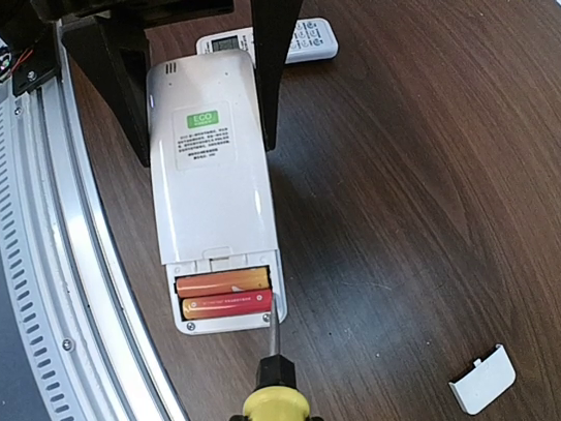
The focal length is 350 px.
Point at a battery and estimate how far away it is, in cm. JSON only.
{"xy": [248, 302], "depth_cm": 15.4}
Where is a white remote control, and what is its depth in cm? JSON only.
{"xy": [314, 41], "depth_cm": 28.6}
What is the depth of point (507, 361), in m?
0.232
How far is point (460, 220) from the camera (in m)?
0.268
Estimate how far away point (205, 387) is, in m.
0.252
